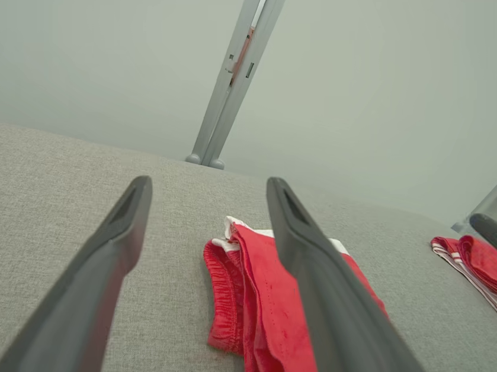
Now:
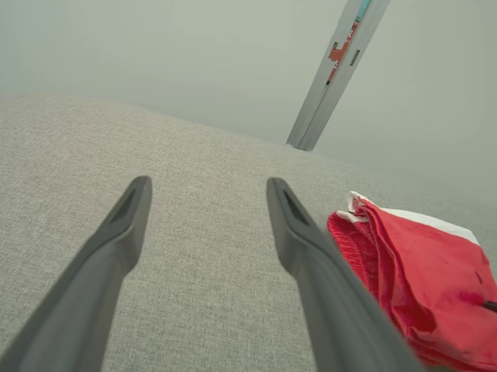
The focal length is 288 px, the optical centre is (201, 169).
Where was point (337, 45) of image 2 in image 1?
[233, 57]
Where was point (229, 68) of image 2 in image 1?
[128, 77]
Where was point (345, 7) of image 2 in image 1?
[237, 21]
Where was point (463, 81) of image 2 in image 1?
[343, 92]
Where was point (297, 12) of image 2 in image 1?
[192, 23]
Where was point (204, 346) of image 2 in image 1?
out of view
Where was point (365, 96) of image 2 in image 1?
[262, 107]
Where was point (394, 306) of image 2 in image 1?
[256, 349]
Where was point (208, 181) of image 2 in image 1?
[76, 214]
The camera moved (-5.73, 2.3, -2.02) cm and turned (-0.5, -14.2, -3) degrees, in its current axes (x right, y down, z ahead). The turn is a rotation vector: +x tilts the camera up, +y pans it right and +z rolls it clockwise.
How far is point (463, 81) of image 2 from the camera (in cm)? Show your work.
In image 1: (343, 92)
Lens distortion: too large to triangulate
Estimated depth ≈ 62.2 cm
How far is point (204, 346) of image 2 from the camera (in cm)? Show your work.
In image 1: out of view, so can't triangulate
Estimated depth ≈ 17.7 cm
